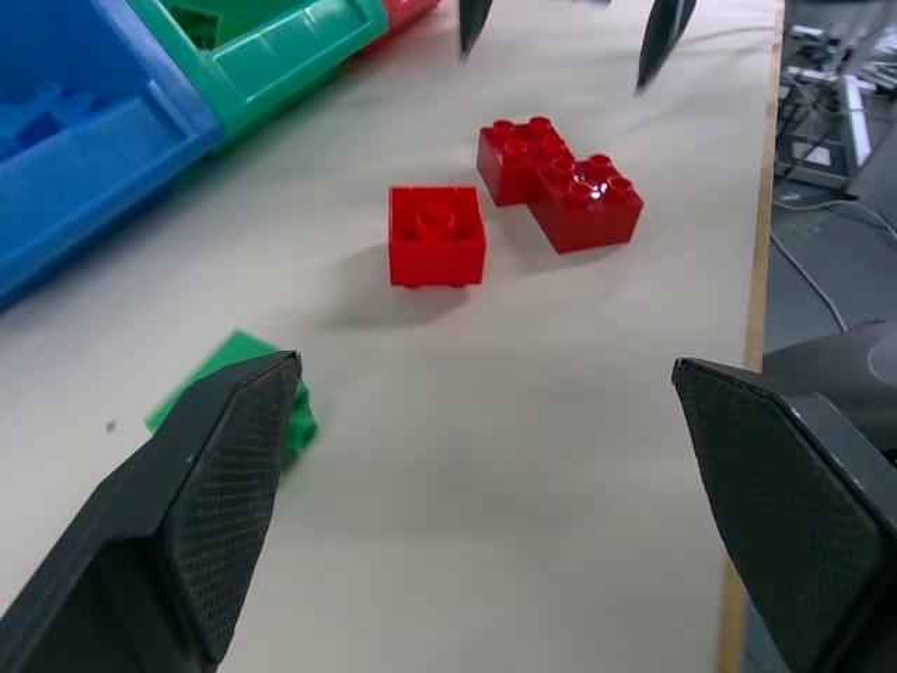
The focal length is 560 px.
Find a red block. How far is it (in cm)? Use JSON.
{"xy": [437, 234], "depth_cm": 18.6}
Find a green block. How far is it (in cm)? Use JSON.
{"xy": [250, 55], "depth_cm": 22.0}
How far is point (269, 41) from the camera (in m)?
0.227
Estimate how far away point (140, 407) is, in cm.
16.1
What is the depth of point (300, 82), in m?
0.236
